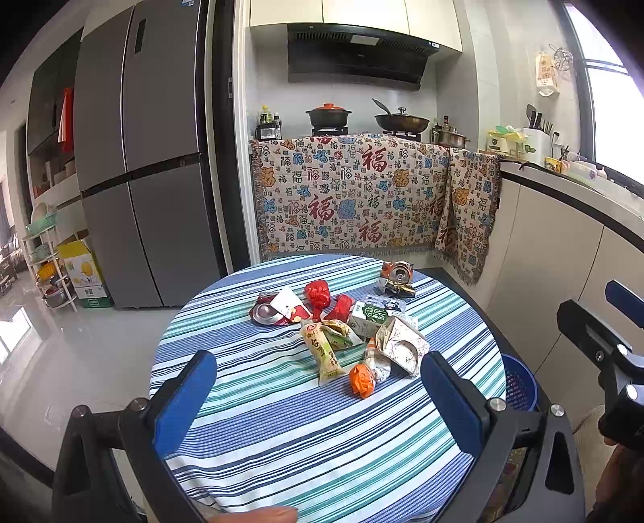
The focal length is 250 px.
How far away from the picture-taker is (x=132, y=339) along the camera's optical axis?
3.513ft

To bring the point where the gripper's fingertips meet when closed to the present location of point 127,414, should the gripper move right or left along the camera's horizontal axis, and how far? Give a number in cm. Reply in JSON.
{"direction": "left", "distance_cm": 6.7}

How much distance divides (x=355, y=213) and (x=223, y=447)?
1059mm

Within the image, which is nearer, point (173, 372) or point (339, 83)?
point (173, 372)

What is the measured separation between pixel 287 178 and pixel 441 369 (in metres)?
1.049

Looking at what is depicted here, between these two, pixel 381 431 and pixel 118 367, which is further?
pixel 118 367

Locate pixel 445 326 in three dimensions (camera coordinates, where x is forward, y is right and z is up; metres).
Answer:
(0.437, 0.254, -0.099)

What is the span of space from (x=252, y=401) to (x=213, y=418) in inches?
2.50

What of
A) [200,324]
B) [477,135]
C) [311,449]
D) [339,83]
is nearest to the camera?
[311,449]

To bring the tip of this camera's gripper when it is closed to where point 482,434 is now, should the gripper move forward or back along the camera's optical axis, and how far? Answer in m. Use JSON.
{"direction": "back", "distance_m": 0.077}

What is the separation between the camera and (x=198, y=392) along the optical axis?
0.090 meters

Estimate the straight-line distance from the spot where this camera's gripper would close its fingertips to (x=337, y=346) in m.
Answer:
0.271

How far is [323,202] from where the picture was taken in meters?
1.083

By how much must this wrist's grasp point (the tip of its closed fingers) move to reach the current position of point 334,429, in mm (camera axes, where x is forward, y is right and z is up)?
(143, 21, -160)

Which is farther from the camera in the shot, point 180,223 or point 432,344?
point 180,223

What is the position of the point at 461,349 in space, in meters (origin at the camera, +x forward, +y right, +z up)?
(0.381, 0.261, -0.131)

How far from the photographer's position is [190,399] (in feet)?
0.271

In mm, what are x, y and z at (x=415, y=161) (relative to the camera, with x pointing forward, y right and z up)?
(1004, 461, 544)

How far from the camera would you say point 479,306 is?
100.9 cm

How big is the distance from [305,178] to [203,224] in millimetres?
504

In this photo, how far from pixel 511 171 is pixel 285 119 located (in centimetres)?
131.5

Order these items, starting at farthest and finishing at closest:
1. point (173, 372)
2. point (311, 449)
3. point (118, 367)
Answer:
point (118, 367)
point (173, 372)
point (311, 449)

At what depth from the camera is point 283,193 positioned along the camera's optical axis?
3.420ft

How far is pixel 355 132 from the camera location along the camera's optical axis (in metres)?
1.433

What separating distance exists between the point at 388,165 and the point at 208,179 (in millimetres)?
800

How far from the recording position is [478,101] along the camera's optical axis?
2.975ft

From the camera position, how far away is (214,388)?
1.070 feet
